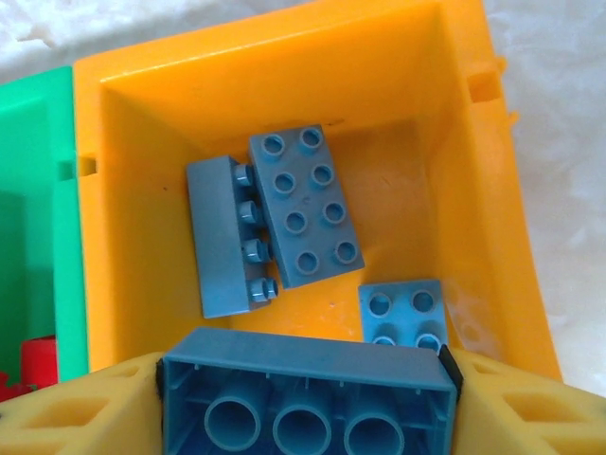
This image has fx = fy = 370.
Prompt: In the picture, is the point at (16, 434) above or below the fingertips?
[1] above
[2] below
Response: 2

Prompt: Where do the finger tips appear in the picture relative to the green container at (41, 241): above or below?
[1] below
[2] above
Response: 1

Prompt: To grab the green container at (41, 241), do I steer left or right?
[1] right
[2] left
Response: 2

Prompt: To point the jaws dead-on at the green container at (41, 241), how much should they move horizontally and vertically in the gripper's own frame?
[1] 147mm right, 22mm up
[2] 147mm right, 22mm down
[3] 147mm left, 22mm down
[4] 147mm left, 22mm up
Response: 3

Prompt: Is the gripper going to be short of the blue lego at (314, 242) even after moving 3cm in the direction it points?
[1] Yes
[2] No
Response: 1

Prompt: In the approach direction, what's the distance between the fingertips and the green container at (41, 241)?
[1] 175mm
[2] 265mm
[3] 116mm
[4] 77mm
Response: 3

